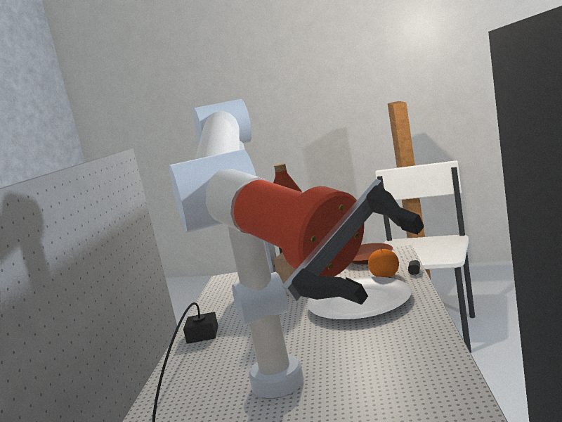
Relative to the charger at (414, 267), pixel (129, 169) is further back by 0.7 ft.
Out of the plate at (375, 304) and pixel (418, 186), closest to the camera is the plate at (375, 304).
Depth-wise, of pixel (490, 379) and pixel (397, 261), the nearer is pixel (397, 261).
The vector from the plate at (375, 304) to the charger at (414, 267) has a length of 0.6 ft.
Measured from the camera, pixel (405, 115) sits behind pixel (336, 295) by 7.9 ft.
